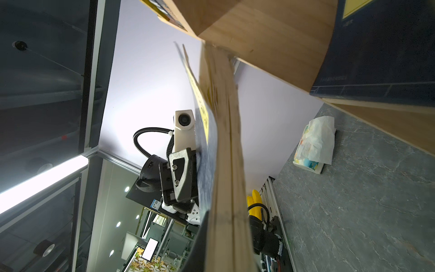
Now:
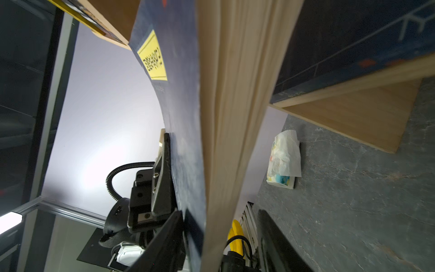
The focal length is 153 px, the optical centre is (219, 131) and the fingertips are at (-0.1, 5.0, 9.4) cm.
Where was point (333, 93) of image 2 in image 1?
[398, 108]
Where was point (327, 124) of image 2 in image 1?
[376, 123]
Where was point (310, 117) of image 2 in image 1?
[358, 114]
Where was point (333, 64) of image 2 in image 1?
[410, 93]
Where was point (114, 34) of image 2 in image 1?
[180, 23]
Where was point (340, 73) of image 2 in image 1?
[414, 100]
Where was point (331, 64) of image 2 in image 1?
[408, 93]
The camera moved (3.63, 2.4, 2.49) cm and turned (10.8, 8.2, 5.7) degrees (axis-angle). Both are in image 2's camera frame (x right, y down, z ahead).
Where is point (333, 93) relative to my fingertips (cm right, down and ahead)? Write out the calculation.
Same point in image 1: (398, 108)
Lens distortion: small
Corrected for the turn = (398, 108) rotated by (-10.8, -8.2, -5.7) degrees = (350, 124)
Disparity in y = 124 − 93 = 31 px
Pixels from centre = 124 − 131 = -7 px
Depth = (focal length × move down − pixels from centre × move ahead) / disparity = (153 × 2.4 − (-7) × 2.49) / 31 = (367.2 − (-17.43)) / 31 = 384.63 / 31 = 12.4 cm
Right of the camera ≈ 9.3 cm
Down from the camera ≈ -2.9 cm
From the fingertips = (right, down, depth) − fingertips = (9.3, -2.9, 12.4) − (-0.1, 5.0, 9.4) = (9.4, -7.9, 3.0) cm
Would closing now pinch that exact spot? no
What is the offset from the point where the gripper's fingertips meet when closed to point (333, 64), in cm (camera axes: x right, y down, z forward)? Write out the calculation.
Same point in image 1: (410, 93)
Lens distortion: small
Corrected for the turn = (410, 93) rotated by (-10.8, -8.2, -5.7) degrees = (355, 111)
Disparity in y = 111 − 64 = 47 px
Pixels from centre = 111 − 131 = -20 px
Depth = (focal length × move down − pixels from centre × move ahead) / disparity = (153 × 2.4 − (-20) × 2.49) / 47 = (367.2 − (-49.8)) / 47 = 417 / 47 = 8.9 cm
Right of the camera ≈ 6.6 cm
Down from the camera ≈ -3.6 cm
From the fingertips = (right, down, depth) − fingertips = (6.6, -3.6, 8.9) − (-0.1, 5.0, 9.4) = (6.7, -8.6, -0.5) cm
Would closing now pinch that exact spot? no
